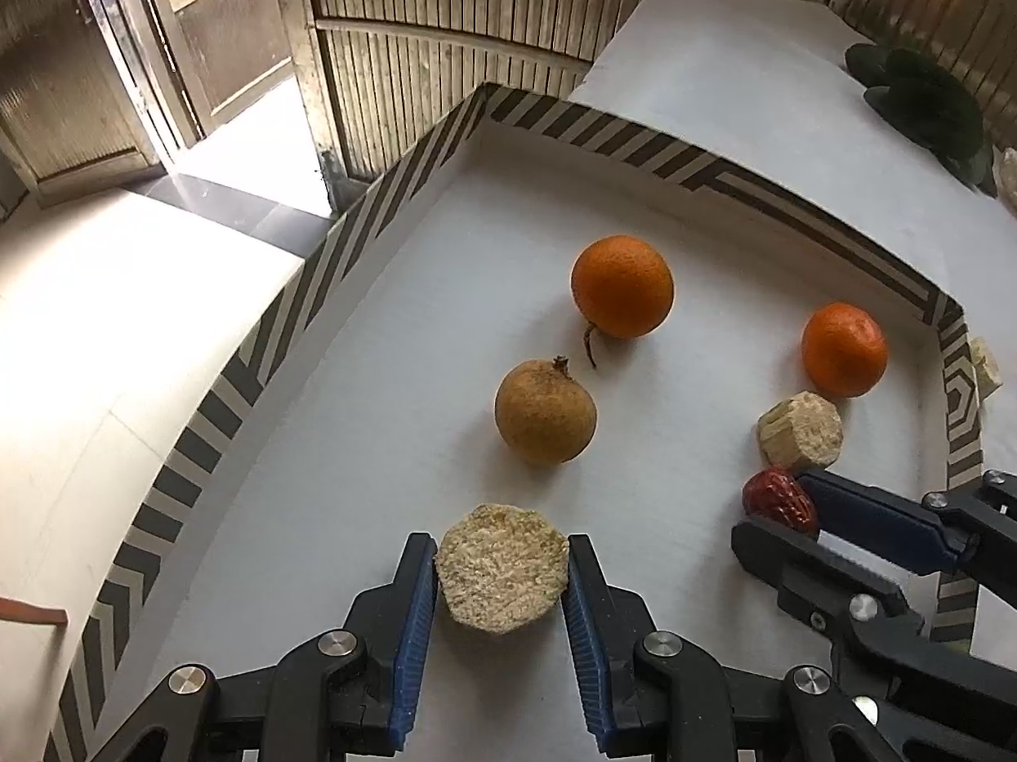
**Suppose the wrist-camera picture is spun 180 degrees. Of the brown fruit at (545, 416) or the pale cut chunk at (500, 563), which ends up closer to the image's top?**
the pale cut chunk

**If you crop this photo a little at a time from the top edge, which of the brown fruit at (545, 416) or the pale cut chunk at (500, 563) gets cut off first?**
the brown fruit

